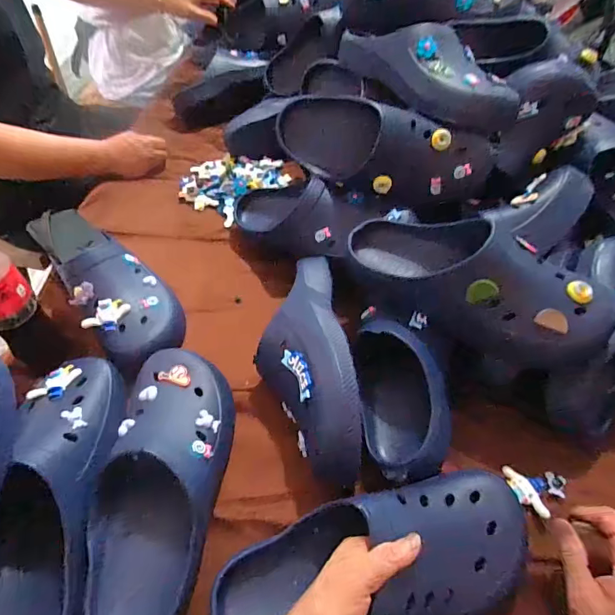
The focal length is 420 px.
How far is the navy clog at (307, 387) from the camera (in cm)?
47.6
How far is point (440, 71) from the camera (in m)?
0.542
